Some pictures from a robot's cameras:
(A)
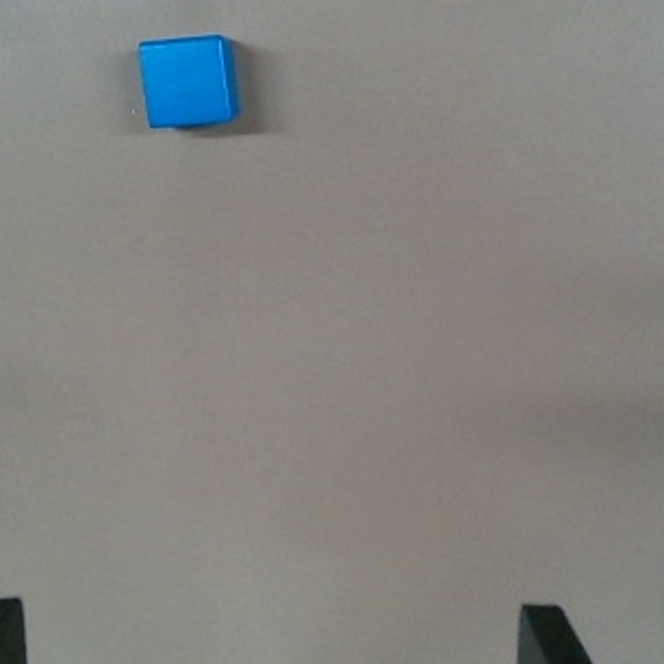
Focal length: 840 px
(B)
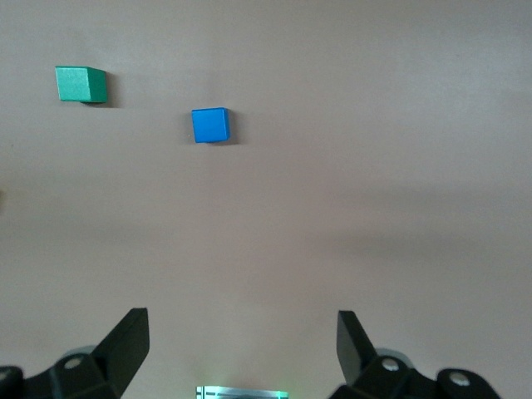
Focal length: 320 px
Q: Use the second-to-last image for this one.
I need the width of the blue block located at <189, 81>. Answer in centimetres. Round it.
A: 6 cm
